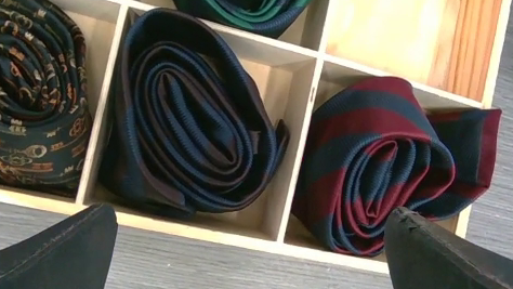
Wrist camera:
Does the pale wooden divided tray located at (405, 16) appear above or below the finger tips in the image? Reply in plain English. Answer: In the image, the pale wooden divided tray located at (405, 16) is above the finger tips.
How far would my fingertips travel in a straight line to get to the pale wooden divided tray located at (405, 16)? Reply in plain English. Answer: approx 23 centimeters
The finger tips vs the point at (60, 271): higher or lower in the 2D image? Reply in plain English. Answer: The finger tips are higher in the 2D image.
